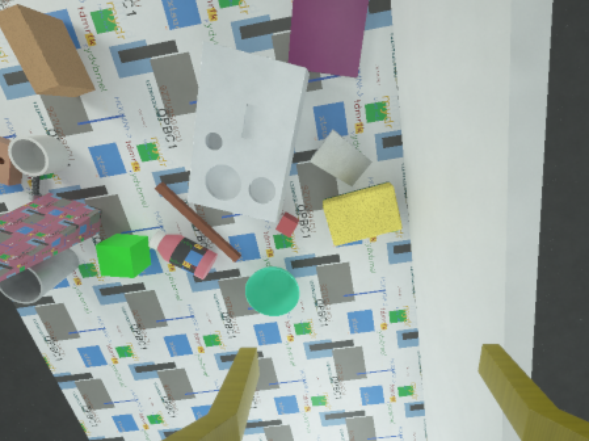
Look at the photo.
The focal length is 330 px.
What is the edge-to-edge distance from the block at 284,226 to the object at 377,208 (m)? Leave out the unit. 0.044
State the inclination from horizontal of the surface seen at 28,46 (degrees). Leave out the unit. 0
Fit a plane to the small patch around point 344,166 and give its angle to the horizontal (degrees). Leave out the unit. 44
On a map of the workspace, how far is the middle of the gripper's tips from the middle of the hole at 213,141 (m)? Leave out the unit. 0.176
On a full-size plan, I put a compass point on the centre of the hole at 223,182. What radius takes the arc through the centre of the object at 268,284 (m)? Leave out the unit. 0.187
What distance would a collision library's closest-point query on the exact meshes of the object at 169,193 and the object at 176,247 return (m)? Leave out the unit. 0.008
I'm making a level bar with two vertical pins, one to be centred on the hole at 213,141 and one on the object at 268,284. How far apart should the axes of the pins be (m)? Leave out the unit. 0.240
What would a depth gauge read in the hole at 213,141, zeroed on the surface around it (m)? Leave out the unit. 0.014
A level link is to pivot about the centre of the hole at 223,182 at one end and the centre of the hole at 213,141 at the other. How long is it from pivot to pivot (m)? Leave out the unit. 0.054
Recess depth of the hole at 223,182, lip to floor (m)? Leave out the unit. 0.010
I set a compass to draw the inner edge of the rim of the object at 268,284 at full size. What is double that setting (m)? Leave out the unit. 0.085
